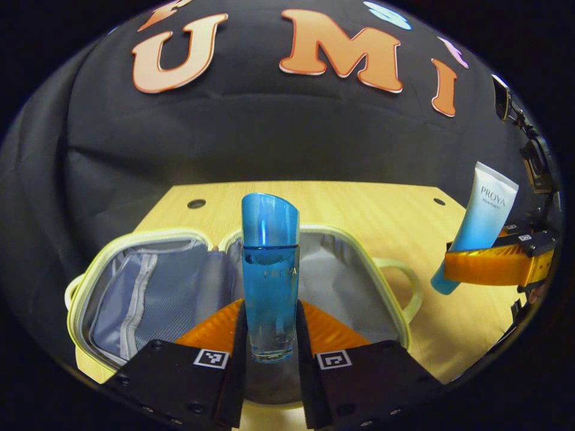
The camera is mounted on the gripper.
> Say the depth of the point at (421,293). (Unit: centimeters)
27.0 centimetres
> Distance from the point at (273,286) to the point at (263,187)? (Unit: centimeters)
54.9 centimetres
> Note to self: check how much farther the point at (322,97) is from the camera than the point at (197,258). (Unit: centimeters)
17.3 centimetres
